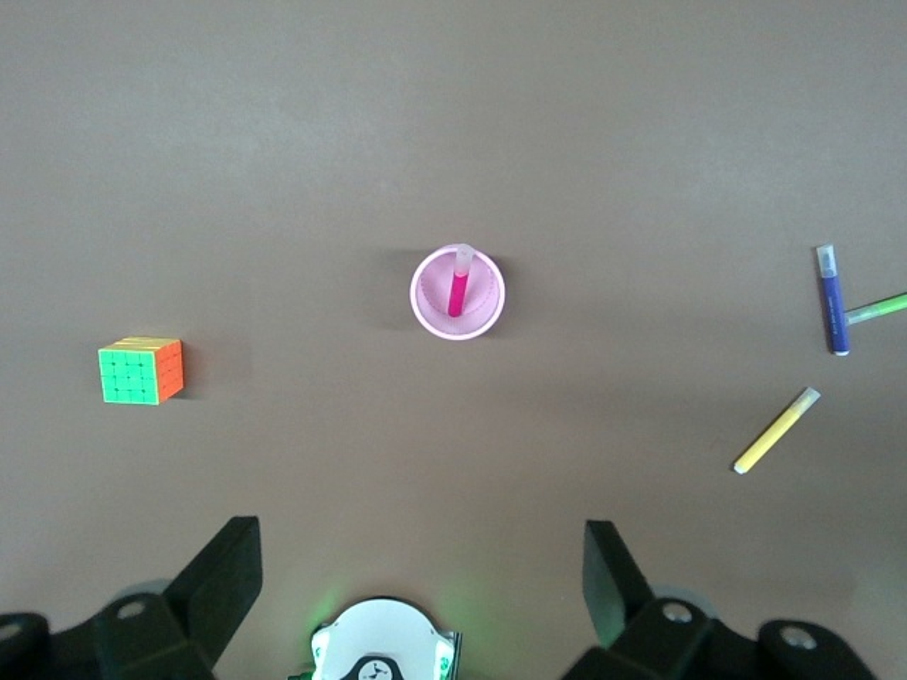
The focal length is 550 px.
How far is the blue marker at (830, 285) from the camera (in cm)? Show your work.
Actual size ≈ 12.9 cm
Edges: (825, 245), (841, 355)
Apparent size = √((841 - 825)² + (355 - 245)²) = 111 px
Distance from the camera = focal length × actual size / apparent size = 550 × 12.9 / 111 = 63.9 cm
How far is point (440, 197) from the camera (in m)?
0.598
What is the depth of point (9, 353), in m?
0.638
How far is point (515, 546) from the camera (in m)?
0.700
